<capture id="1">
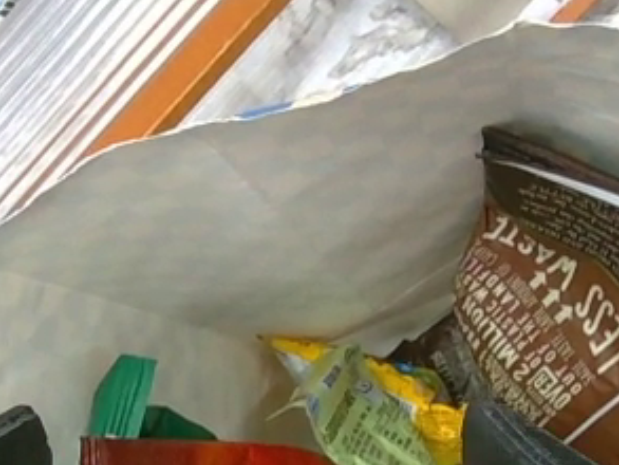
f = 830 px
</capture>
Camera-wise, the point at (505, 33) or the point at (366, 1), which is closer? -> the point at (505, 33)
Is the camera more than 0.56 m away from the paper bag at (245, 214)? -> no
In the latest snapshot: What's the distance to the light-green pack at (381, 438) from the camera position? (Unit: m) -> 0.336 m
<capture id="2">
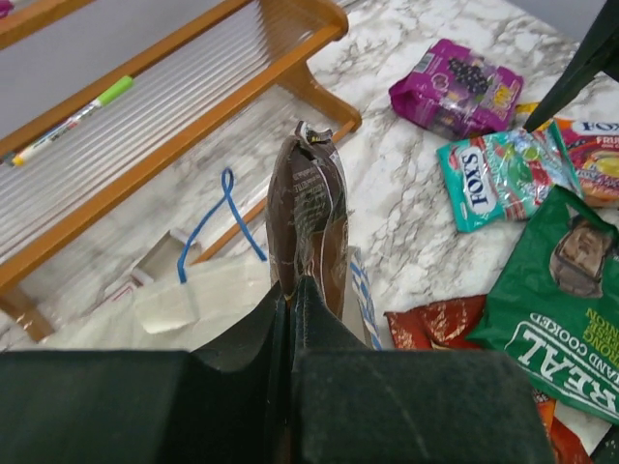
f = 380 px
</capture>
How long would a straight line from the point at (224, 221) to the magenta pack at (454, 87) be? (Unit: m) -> 0.380 m
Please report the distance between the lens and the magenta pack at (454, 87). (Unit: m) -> 0.544 m
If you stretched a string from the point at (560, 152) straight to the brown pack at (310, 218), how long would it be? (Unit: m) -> 0.500 m
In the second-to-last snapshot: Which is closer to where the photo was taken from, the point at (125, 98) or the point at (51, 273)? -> the point at (51, 273)
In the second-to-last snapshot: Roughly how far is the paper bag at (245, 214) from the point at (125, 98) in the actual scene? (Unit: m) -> 0.129 m
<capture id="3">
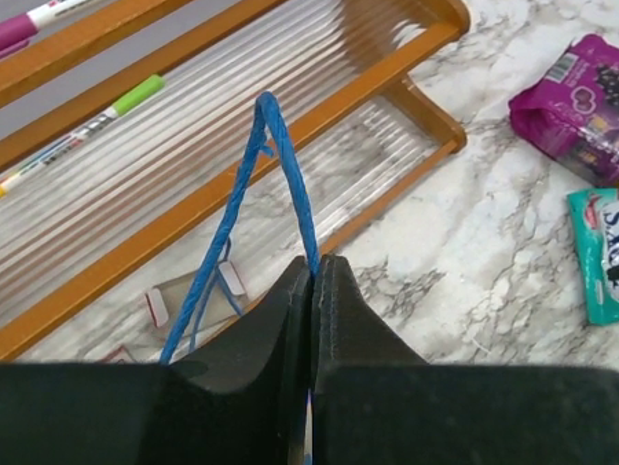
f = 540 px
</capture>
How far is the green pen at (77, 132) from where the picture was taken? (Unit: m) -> 0.395 m
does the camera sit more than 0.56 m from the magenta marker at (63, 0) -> no
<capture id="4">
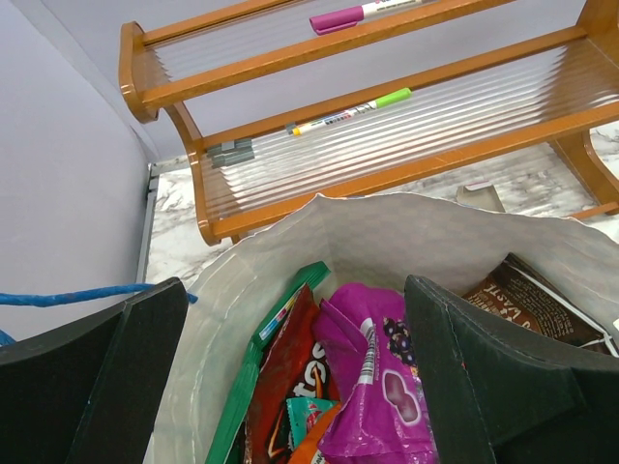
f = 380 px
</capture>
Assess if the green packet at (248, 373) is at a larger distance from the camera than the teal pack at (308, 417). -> no
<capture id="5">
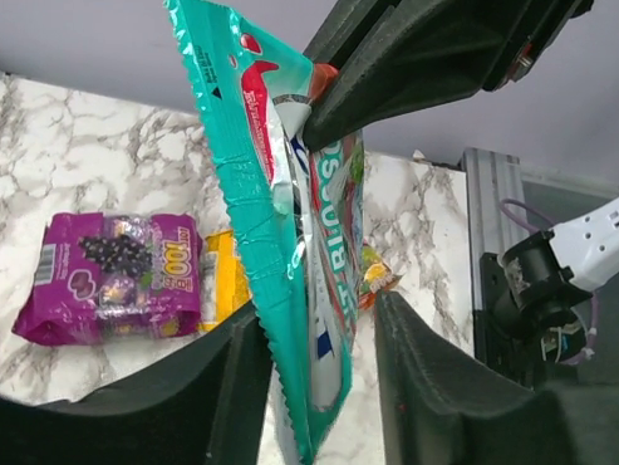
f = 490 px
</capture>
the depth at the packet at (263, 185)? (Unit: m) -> 0.117 m
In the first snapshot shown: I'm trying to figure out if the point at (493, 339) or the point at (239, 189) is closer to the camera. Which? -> the point at (239, 189)
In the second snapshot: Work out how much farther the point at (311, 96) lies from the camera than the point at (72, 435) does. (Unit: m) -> 0.557 m
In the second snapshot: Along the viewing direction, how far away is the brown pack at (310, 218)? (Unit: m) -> 0.153 m
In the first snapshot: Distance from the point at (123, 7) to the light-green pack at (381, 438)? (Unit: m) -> 0.211 m
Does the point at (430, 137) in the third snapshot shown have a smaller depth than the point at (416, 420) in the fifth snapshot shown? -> no
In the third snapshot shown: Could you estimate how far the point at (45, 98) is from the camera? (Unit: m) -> 0.406 m
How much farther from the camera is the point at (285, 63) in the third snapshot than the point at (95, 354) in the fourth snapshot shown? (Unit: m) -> 0.356 m
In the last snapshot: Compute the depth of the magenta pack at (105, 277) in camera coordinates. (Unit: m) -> 0.507 m
